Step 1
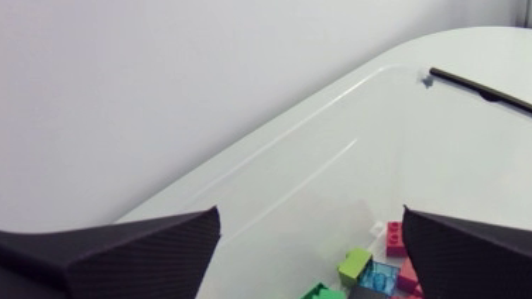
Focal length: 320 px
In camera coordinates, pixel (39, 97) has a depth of 32.0 cm.
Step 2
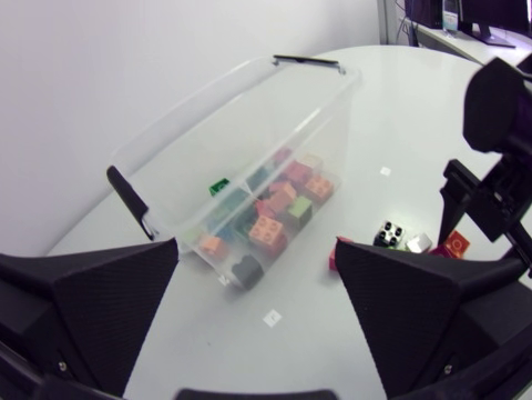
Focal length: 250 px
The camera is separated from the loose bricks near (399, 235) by 28.2 cm.
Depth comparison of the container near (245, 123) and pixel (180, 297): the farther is the container near (245, 123).
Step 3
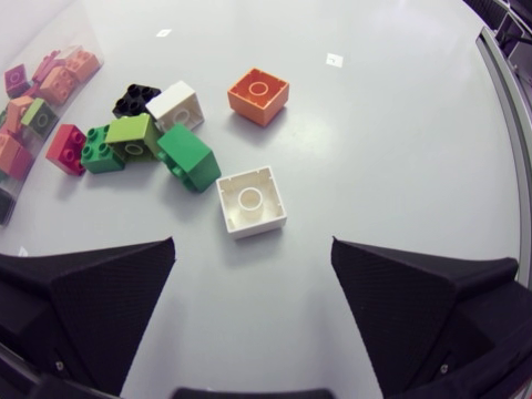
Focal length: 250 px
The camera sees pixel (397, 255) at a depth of 6.8 cm.
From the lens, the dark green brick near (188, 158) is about 13.2 cm away.
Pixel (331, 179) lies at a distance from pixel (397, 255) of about 9.9 cm.
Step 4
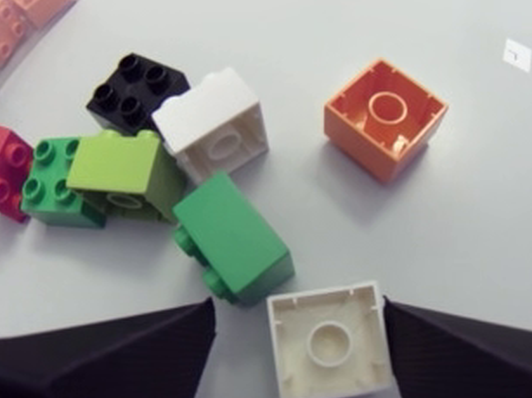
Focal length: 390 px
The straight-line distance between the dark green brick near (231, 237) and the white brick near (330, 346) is 4.0 cm.
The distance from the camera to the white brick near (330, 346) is 9.9 cm.
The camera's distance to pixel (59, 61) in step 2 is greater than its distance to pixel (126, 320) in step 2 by 24.4 cm.
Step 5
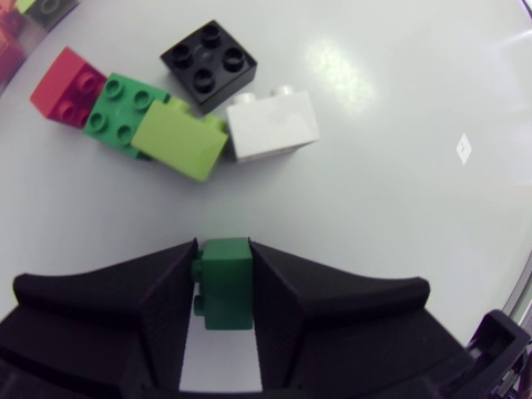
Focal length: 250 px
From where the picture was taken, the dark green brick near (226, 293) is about 9.2 cm away.
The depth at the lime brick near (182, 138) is 8.3 cm.
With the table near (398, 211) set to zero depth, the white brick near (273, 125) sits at -4.6 cm.
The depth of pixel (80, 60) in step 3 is 17.7 cm.
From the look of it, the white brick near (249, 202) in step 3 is 14.3 cm from the camera.
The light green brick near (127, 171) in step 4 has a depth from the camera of 11.8 cm.
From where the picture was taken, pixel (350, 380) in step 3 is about 11.8 cm away.
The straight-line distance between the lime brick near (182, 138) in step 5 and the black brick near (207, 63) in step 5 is 3.9 cm.
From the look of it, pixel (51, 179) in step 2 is 39.6 cm from the camera.
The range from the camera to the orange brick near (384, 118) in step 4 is 13.6 cm.
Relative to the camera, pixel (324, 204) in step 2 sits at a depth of 36.1 cm.
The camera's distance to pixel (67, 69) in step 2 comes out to 32.7 cm.
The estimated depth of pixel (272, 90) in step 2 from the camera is 37.3 cm.
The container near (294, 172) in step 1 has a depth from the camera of 21.5 cm.
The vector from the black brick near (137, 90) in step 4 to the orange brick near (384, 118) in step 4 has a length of 9.6 cm.
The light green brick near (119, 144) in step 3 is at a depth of 15.1 cm.
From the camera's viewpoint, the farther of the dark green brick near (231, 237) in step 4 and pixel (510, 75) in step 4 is pixel (510, 75) in step 4.
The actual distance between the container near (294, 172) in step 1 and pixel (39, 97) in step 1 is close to 32.7 cm.
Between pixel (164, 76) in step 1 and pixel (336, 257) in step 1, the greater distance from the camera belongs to pixel (164, 76) in step 1.
